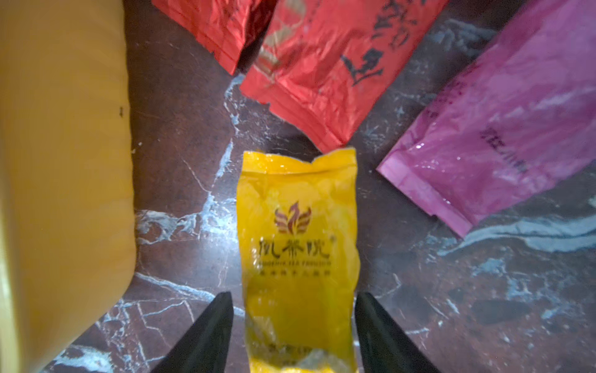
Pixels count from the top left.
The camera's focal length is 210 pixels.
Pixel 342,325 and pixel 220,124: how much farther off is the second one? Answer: Around 3.3 cm.
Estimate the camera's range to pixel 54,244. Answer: Around 7.9 cm.
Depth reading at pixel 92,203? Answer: Around 9.6 cm.
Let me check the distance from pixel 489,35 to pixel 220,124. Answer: Around 14.1 cm.
